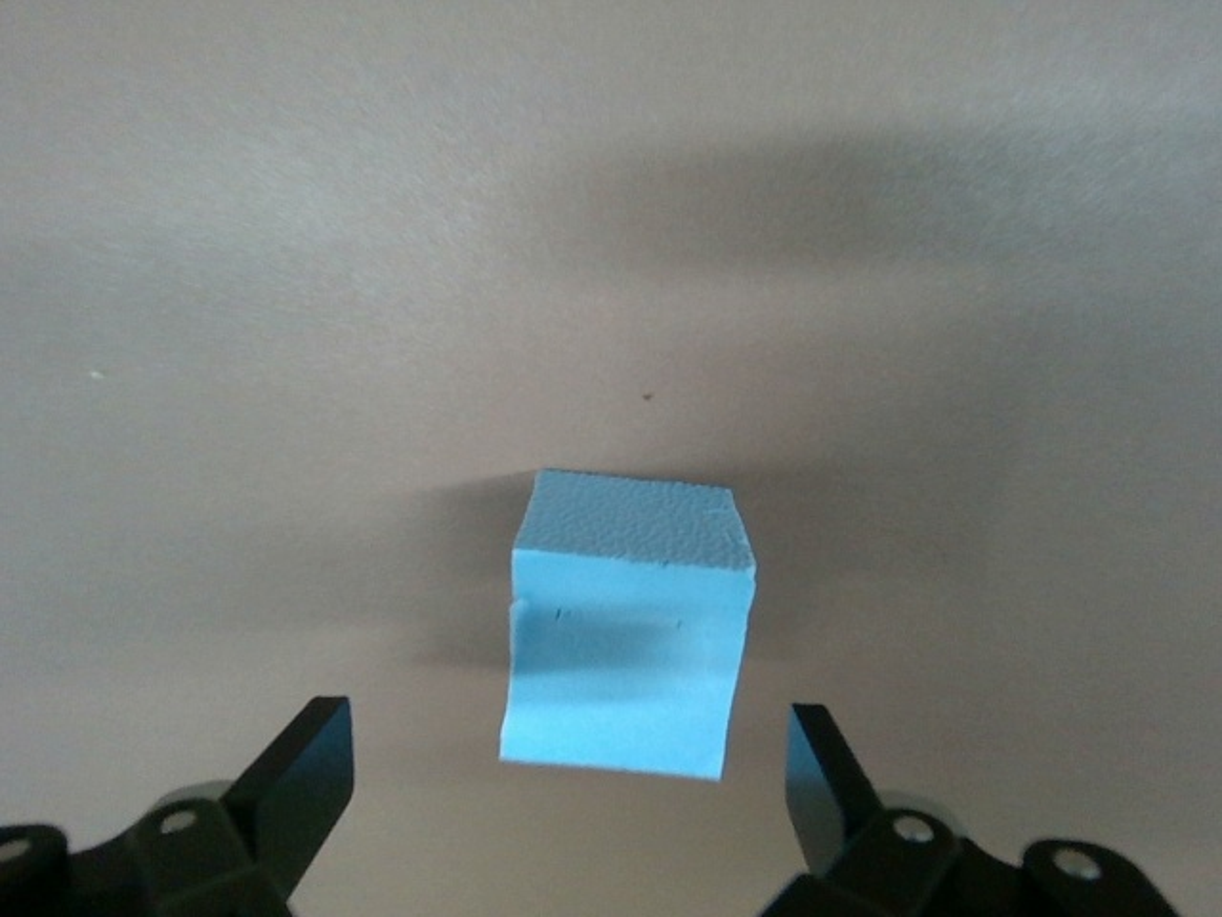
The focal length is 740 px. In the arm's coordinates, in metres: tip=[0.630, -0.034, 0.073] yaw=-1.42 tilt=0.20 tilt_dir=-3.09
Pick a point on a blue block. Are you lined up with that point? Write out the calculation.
Blue block: at (634, 572)
Going straight down, the gripper lands at: (576, 701)
Gap right in the picture ~ 0.015 m
Gap up in the picture ~ 0.034 m
Picture right, in the arm's axes = (cos(yaw), sin(yaw)) = (cos(-1.42), sin(-1.42)) = (0.150, -0.989)
Picture up, in the arm's axes = (-sin(yaw), cos(yaw)) = (0.989, 0.150)
Move = gap right * picture right + gap up * picture up = 0.015 * (0.150, -0.989) + 0.034 * (0.989, 0.150) = (0.036, -0.010) m
New position = tip + move = (0.630, -0.034) + (0.036, -0.010) = (0.666, -0.044) m
Length of the move = sqrt(0.036**2 + (-0.010)**2) = 0.037 m
Lined up (within 0.02 m)? 0.037 >= 0.02, so no
